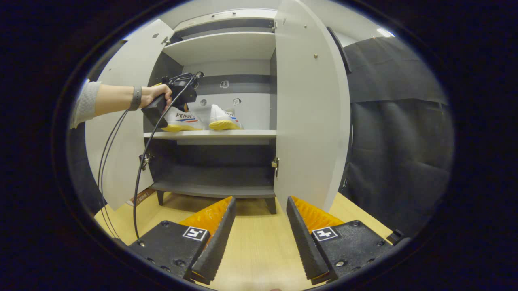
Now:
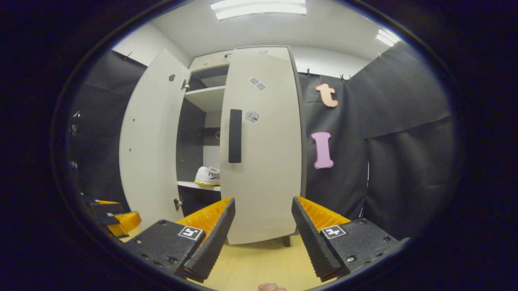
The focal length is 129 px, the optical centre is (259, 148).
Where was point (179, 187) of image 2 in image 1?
[145, 140]
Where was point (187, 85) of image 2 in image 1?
[167, 41]
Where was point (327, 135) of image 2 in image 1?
hidden
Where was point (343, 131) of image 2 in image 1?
hidden
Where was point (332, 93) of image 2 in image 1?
hidden
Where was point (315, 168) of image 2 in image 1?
hidden
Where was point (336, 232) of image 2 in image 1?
on the gripper
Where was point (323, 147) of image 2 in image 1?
hidden
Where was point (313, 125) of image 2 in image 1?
hidden
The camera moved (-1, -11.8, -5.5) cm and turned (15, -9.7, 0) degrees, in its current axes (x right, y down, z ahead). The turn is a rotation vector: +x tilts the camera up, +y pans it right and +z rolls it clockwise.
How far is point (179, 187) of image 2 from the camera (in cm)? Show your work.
Match in image 1: (145, 140)
Lens distortion: too large to triangulate
Estimated depth: about 44.7 cm
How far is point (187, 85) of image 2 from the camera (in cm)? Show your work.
Match in image 1: (167, 41)
Lens distortion: too large to triangulate
Estimated depth: about 46.3 cm
